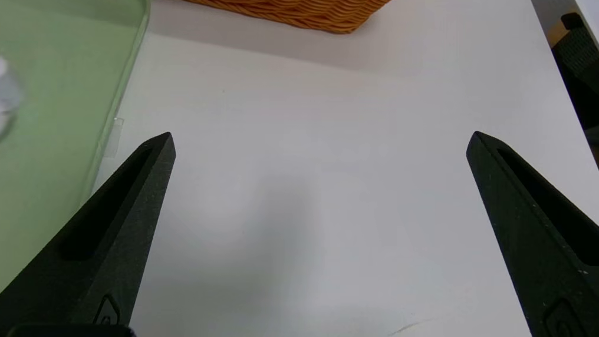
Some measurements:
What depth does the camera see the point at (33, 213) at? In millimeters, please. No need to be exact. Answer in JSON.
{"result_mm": 213}

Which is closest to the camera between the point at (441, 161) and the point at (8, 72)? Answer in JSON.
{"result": "point at (8, 72)"}

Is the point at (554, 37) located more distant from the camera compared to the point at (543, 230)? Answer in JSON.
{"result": true}

